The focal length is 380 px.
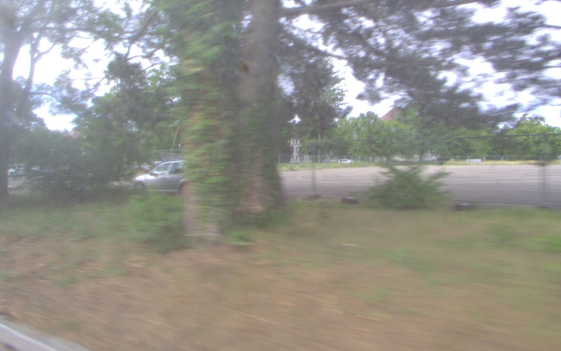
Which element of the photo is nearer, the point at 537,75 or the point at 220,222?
the point at 220,222

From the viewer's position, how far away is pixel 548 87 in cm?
750

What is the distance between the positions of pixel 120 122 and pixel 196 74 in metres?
8.00

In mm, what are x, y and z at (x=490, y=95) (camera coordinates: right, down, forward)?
(4705, -1714, 8372)

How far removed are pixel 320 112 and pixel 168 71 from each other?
8145mm

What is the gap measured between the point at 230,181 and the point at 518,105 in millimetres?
7198

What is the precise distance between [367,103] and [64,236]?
10036 mm

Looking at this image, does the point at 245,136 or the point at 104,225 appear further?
the point at 104,225

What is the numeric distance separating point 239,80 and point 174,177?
9730mm

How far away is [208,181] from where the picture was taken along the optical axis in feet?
15.9

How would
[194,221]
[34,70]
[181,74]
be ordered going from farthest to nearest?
[34,70], [194,221], [181,74]

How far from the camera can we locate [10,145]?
39.0ft

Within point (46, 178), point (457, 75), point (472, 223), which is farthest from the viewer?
point (46, 178)

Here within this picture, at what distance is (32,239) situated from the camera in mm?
6292

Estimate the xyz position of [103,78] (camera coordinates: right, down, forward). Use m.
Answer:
(-4.93, -2.58, 10.56)

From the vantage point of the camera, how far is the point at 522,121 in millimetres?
8994

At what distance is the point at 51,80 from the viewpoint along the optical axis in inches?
546

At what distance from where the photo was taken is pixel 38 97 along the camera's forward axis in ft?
46.2

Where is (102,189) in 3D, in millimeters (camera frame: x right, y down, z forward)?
(-5910, 453, 12697)

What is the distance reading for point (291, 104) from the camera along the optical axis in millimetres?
13741

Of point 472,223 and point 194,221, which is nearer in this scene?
point 194,221

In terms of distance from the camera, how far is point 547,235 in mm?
5556

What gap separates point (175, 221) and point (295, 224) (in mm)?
2208
